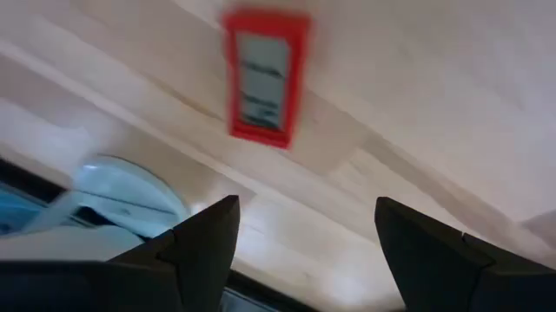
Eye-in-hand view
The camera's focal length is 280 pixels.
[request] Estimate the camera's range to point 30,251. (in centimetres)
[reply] 19.0
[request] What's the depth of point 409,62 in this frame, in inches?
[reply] 4.6
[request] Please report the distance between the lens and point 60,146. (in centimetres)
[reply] 22.9
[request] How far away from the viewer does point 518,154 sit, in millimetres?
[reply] 134
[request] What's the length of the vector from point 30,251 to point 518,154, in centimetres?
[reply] 29.8
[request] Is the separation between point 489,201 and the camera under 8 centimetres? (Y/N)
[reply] N
